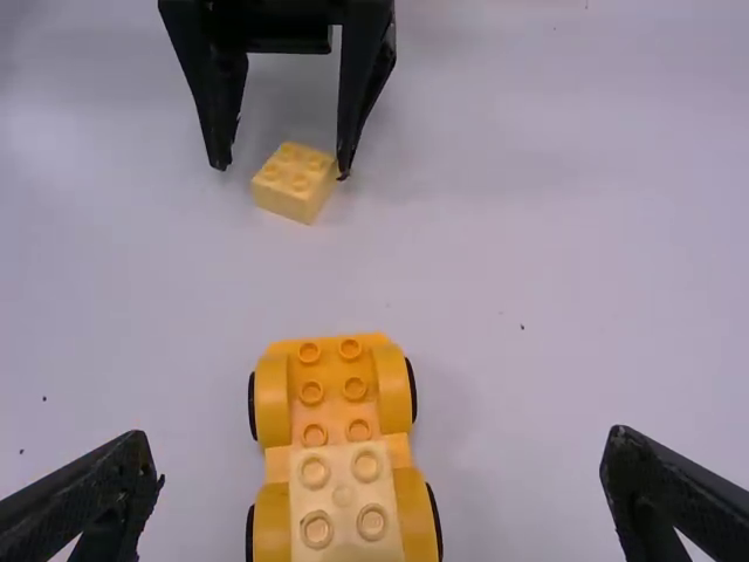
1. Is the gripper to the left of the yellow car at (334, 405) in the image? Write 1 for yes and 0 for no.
0
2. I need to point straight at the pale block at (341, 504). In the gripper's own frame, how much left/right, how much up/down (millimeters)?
left: 11mm, then down: 42mm
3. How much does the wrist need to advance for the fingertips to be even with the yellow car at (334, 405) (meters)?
0.062m
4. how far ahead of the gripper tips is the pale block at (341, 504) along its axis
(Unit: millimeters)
22mm
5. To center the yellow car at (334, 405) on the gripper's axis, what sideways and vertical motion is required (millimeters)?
left: 16mm, then down: 40mm
